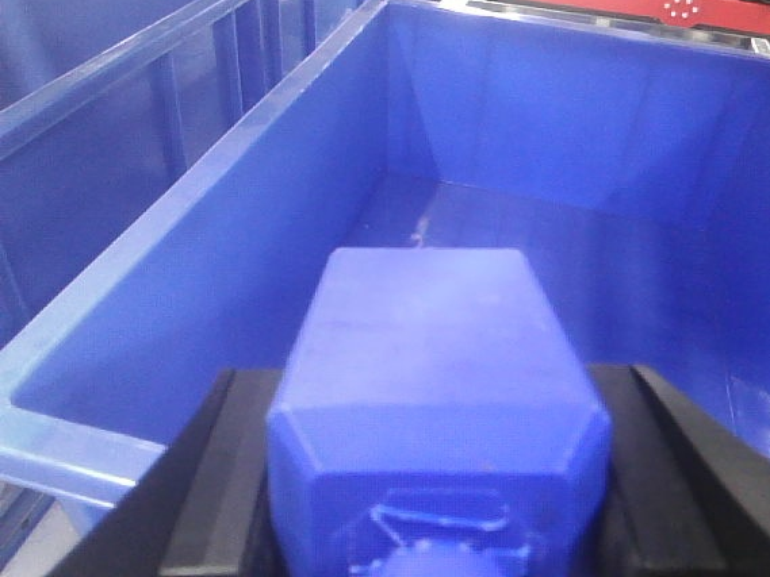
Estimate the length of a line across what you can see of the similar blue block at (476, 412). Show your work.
True span ≈ 3.7 cm
Opposite edges: (269, 412), (606, 412)
Apparent span = 606 - 269 = 337 px
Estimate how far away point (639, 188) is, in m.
0.597
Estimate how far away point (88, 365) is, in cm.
26.1
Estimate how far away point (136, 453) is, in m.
0.209
